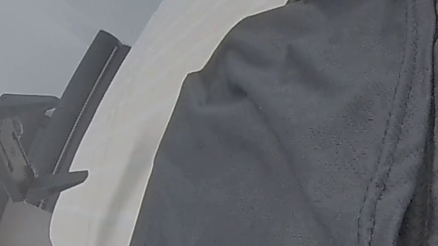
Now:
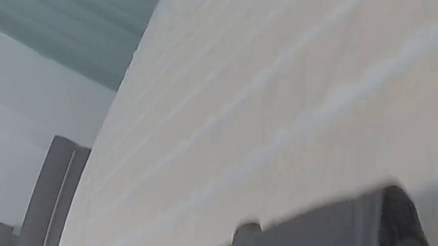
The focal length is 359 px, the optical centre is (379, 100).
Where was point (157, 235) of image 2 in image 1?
hidden
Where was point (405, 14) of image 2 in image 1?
out of view
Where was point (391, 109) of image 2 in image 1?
out of view
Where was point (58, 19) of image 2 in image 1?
out of view
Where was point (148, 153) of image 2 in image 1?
out of view
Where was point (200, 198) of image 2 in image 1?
out of view
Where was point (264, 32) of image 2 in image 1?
out of view
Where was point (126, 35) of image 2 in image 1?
out of view
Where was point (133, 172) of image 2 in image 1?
[200, 12]
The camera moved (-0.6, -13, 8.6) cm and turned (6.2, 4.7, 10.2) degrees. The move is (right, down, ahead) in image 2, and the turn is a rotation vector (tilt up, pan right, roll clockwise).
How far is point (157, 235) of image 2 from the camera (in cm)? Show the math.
In image 1: hidden, so can't triangulate
Depth by eye ~ 29.7 cm
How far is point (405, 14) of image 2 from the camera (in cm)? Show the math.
In image 1: out of view, so can't triangulate
Depth by eye ~ 20.1 cm
